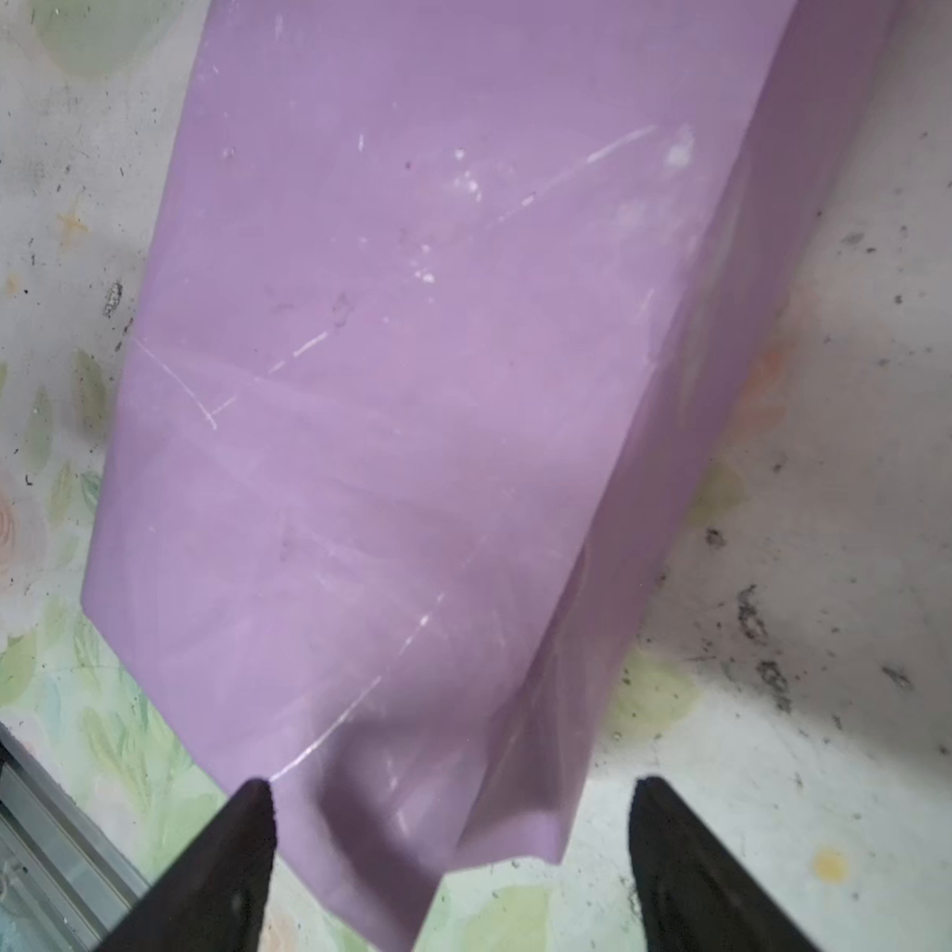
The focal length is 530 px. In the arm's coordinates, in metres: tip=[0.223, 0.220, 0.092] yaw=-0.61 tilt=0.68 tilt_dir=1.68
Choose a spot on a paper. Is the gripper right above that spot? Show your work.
Paper: pixel (430, 371)
Spot straight below the gripper: (449, 807)
Error right in the picture ≈ -0.005 m
Error up in the picture ≈ 0.073 m
Picture right, in the arm's axes = (cos(yaw), sin(yaw)) = (cos(-0.61), sin(-0.61)) = (0.820, -0.573)
Picture up, in the arm's axes = (-sin(yaw), cos(yaw)) = (0.573, 0.820)
Move = error right · picture right + error up · picture up = -0.005 · (0.820, -0.573) + 0.073 · (0.573, 0.820) = (0.038, 0.063) m
Target = tip + move = (0.223, 0.220) + (0.038, 0.063) = (0.261, 0.283) m
Distance to move = √(0.038² + 0.063²) = 0.074 m
Lined up (within 0.02 m)? 0.074 ≥ 0.02, so no
